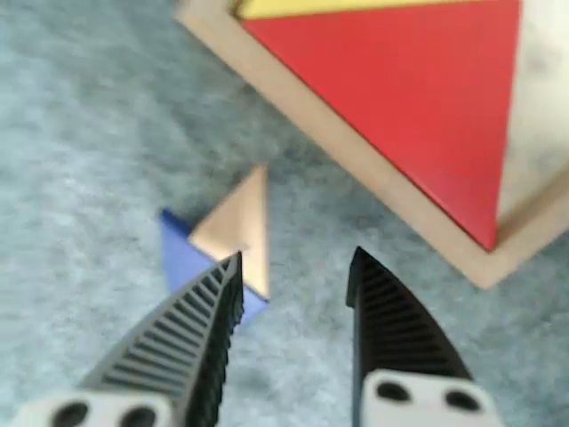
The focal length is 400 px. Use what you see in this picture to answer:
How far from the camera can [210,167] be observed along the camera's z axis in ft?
0.410

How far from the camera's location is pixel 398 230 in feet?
0.439

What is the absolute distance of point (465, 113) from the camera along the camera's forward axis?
109 millimetres

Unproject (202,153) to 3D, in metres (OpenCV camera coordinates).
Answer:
(-0.023, -0.017, 0.123)

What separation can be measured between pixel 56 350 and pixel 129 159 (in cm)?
8.4

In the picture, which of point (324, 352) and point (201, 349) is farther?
point (324, 352)

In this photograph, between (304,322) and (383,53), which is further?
(304,322)

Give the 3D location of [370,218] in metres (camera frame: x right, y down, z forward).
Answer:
(0.031, 0.003, 0.132)

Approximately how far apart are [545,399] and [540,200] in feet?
0.307

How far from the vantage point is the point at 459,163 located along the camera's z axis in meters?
0.115

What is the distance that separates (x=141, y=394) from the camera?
0.234 ft

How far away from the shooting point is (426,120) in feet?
0.360

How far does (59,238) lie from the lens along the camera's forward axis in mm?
136

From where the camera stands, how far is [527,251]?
0.126 metres

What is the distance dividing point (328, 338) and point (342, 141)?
75 millimetres

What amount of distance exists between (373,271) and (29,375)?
14.5cm

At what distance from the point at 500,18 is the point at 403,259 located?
2.95 inches

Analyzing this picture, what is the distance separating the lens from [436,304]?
0.142m

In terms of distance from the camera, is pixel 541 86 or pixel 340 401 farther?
pixel 340 401

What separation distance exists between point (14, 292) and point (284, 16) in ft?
0.434

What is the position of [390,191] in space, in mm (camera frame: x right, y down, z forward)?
(34, -5, 119)
